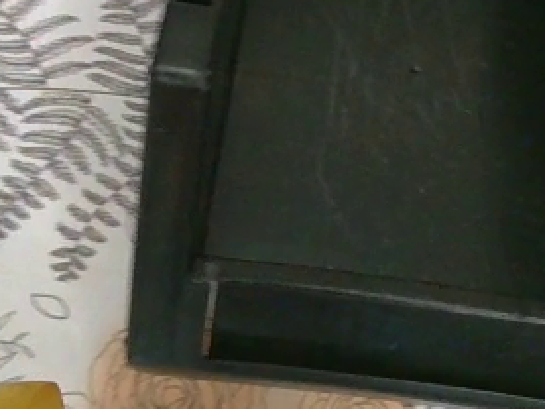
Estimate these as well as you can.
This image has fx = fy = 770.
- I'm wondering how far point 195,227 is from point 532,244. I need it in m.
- About 0.099 meters
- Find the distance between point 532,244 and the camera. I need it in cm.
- About 19.7 centimeters
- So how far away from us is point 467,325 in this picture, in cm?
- About 14.7 centimeters
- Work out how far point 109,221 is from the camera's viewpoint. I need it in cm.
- About 19.0 centimeters
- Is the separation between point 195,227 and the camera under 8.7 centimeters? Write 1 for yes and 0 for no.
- 0
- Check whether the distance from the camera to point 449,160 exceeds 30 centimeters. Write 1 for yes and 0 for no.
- 0
